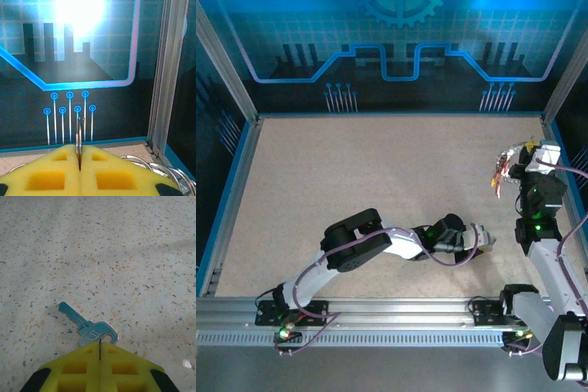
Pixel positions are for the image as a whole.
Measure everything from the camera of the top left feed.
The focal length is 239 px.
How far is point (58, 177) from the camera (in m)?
0.071
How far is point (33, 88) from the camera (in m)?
0.545
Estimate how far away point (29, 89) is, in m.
0.544
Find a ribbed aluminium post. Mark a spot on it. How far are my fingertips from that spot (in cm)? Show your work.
Where the fingertips would meet: at (80, 157), depth: about 9.3 cm
Ribbed aluminium post: at (176, 30), depth: about 50.8 cm
Ahead = object depth - fingertip depth = 50.8 - 9.3 = 41.5 cm
Right of the fingertips: about 21.2 cm
Down from the fingertips: about -11.7 cm
Distance = sqrt(ahead^2 + right^2 + down^2) = sqrt(41.5^2 + 21.2^2 + (-11.7)^2) = 48.0 cm
